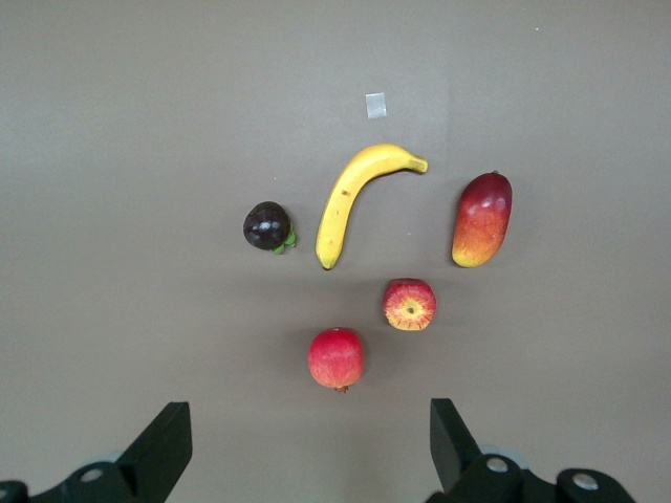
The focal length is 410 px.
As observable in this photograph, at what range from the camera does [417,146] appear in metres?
0.53

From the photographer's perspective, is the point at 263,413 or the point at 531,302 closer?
the point at 531,302

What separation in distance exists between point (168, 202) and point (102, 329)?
22.3 cm

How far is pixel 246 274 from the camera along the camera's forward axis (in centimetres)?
57.3

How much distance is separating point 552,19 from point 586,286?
342mm

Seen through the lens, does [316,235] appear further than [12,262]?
No

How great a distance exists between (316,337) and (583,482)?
0.47m

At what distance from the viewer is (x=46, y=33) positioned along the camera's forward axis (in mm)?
533

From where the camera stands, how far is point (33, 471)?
26.00 inches

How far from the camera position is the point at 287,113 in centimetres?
53.1

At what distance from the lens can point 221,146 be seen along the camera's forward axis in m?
0.54

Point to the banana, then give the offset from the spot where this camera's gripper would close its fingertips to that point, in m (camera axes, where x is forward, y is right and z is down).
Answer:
[351,199], offset (0.349, 0.027, -0.133)

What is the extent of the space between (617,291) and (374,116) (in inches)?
15.72

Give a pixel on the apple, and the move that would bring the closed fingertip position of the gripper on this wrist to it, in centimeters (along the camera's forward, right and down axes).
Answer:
(410, 305), offset (33.9, 9.9, -0.1)

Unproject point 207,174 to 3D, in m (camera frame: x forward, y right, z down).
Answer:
(0.552, -0.179, -0.111)

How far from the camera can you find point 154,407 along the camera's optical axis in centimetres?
62.3

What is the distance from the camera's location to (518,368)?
57.0 cm

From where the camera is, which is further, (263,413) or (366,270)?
(263,413)

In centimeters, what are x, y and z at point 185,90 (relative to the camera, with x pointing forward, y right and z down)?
(53.4, -20.3, -21.9)
